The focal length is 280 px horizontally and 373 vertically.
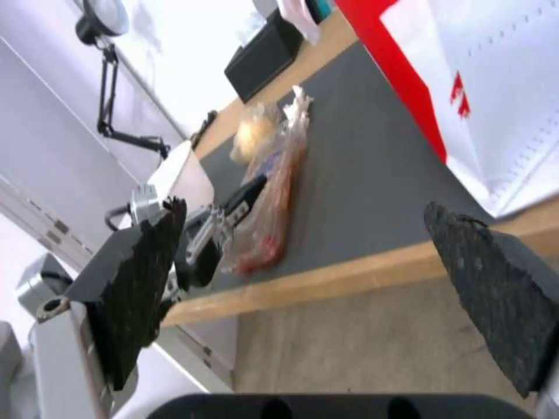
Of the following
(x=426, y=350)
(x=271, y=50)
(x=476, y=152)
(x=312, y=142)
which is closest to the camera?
(x=476, y=152)

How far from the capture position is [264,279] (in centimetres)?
34.3

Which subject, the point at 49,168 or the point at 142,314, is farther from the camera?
the point at 49,168

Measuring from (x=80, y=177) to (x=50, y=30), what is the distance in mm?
429

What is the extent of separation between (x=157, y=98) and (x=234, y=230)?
3.300 ft

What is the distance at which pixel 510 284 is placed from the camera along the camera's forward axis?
0.08 meters

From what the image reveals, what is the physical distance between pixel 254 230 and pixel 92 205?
1.15m

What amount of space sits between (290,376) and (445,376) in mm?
613

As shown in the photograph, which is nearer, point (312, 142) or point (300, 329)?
point (312, 142)

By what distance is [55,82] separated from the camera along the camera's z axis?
1.19 meters

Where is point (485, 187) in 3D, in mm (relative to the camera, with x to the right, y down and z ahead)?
(136, -11, 185)

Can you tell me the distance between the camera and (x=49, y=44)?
1092mm

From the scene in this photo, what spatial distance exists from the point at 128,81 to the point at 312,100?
3.027 feet

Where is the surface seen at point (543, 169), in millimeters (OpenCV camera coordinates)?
(155, -18, 165)

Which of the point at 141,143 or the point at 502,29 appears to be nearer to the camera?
the point at 502,29

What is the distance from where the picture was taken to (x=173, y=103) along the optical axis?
1.17 meters

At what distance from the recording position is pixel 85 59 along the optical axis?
1.10m

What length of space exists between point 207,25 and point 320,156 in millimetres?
729

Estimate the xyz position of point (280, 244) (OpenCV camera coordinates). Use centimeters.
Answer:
(0.0, 3.2, 34.4)

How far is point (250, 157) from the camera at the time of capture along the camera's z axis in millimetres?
543

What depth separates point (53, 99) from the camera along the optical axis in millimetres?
1199

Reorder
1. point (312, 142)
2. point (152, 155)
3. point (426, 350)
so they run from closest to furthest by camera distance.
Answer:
point (312, 142) → point (426, 350) → point (152, 155)

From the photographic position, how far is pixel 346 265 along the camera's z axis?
269mm
